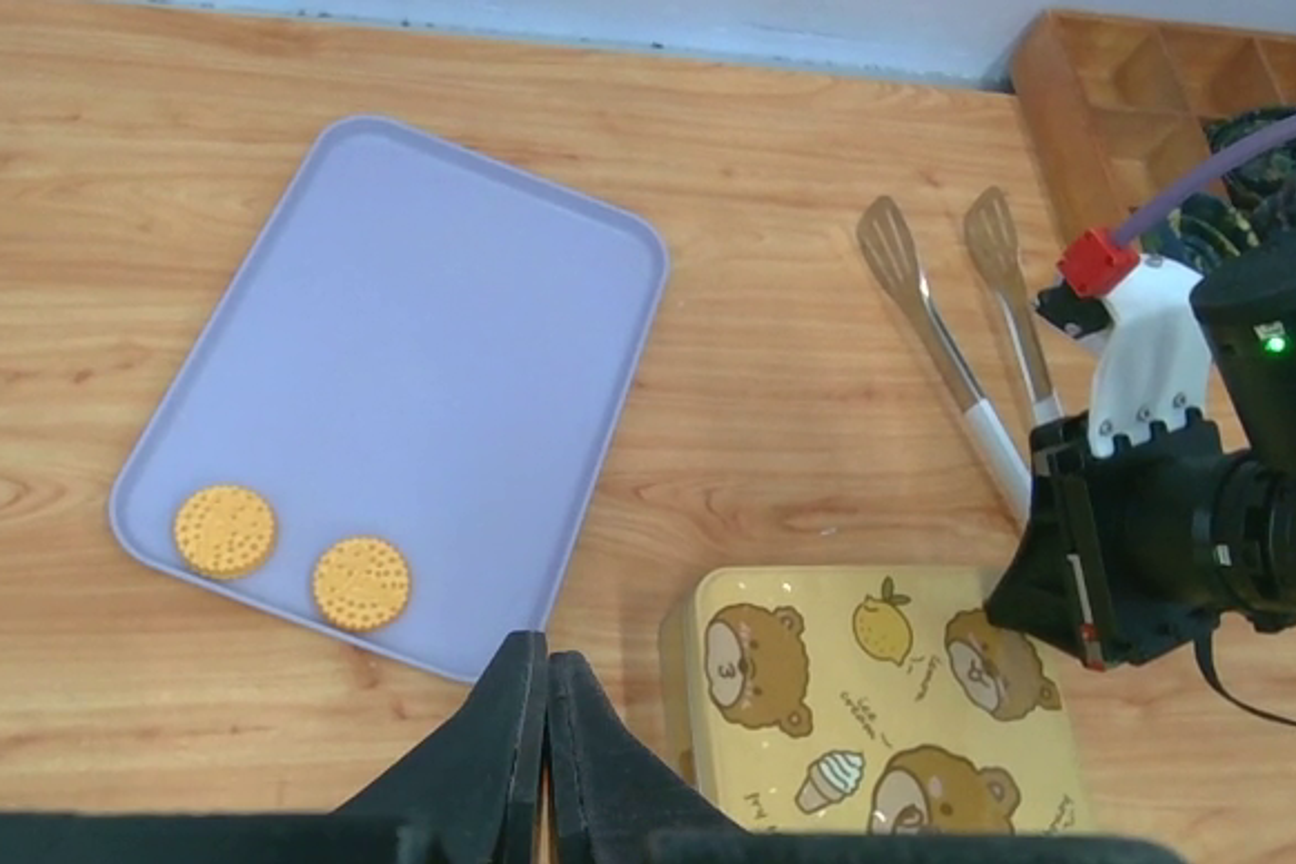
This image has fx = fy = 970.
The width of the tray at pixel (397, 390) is 22.3 centimeters.
